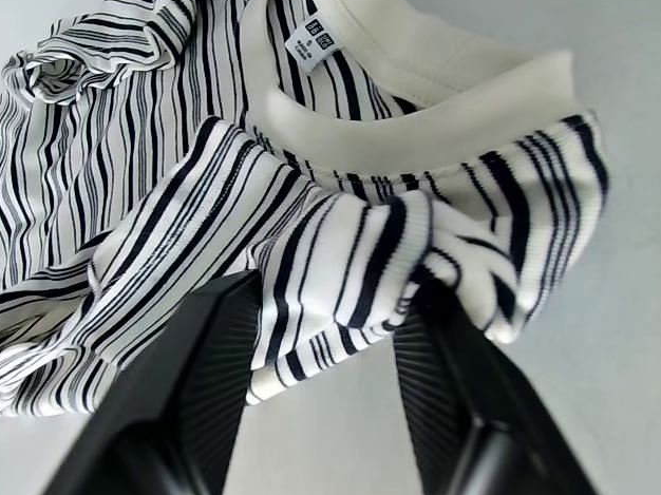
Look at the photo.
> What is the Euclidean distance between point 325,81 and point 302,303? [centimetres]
About 9.9 centimeters.
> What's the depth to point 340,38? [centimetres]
About 13.3 centimeters.
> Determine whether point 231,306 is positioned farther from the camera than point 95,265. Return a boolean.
False
